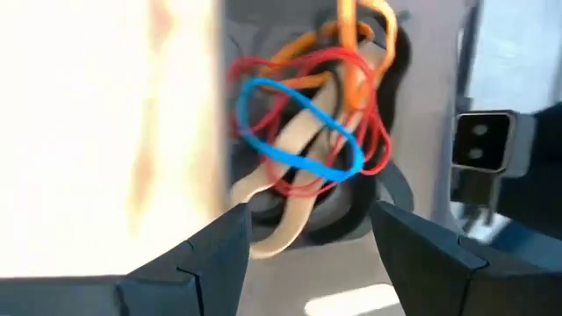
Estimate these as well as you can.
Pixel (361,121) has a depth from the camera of 0.169 m.
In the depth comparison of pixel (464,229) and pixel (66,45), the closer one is pixel (66,45).
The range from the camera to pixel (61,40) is 0.147 m.
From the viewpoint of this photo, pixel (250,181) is 0.161 m away.
